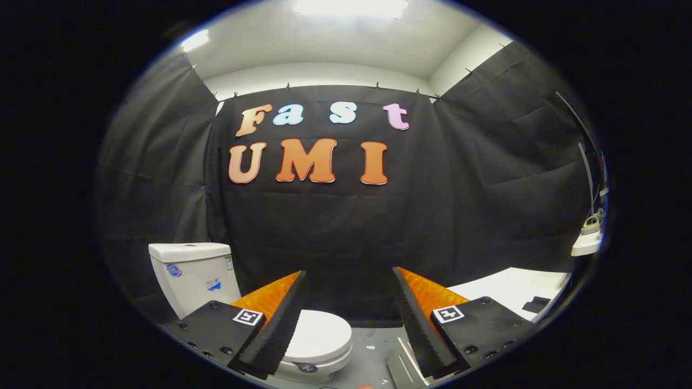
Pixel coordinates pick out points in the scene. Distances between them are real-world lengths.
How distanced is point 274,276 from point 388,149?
4.927 feet

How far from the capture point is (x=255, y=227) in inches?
48.12

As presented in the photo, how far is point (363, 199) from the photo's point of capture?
1.236m

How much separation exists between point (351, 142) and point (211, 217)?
1463mm

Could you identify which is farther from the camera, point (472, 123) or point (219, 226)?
point (219, 226)

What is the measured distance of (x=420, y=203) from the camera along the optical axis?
1.231 m

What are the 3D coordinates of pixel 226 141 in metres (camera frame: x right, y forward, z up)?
(-1.250, 1.325, 0.652)

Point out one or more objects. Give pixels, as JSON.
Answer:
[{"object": "toilet", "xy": [216, 292]}]

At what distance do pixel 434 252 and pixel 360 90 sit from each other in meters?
1.801

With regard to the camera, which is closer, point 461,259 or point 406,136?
point 461,259

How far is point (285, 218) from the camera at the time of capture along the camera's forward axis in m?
1.220

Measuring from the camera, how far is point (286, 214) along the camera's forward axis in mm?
1222

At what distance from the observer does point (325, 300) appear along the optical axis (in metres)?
1.141

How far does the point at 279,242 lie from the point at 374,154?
1055 millimetres

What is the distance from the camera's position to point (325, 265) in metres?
1.177

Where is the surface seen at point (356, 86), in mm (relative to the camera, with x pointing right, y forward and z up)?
(56, 1413, 1290)

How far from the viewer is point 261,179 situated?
1254 millimetres
